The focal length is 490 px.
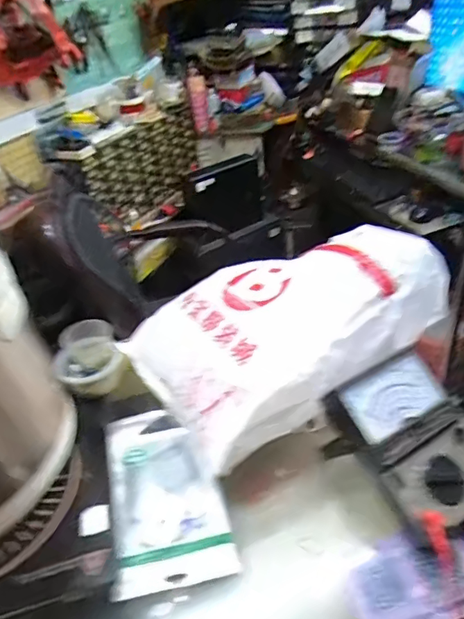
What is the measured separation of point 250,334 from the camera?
1.846 feet

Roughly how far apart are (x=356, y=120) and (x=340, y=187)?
1.472 feet

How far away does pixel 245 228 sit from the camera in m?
1.958

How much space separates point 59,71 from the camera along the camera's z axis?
1.517 metres

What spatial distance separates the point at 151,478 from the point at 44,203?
762 mm

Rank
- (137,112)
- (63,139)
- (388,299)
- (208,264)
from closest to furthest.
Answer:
(388,299)
(63,139)
(137,112)
(208,264)

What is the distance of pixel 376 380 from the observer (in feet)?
1.655

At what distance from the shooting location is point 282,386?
522 mm

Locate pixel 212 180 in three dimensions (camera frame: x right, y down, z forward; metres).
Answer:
(-0.072, -0.480, 1.785)

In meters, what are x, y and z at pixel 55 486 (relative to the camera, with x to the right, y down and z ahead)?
(-0.187, 0.187, 0.519)

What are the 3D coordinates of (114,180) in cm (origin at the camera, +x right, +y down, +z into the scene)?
(-40.9, -44.9, 166.7)

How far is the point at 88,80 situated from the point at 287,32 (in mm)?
948

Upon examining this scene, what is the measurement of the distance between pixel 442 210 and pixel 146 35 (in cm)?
131.7

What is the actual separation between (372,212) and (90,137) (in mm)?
928

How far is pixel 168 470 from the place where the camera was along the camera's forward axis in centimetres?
56.2

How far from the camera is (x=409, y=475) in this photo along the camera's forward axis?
18.86 inches

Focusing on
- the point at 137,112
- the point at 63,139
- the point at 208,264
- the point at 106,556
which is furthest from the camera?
the point at 208,264

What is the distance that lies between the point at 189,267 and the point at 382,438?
5.068 feet

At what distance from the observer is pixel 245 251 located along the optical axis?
6.619 feet

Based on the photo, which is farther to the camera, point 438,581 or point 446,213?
point 446,213

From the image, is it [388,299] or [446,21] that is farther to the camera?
[446,21]

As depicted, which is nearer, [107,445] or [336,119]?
[107,445]

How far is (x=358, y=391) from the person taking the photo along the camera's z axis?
1.624ft
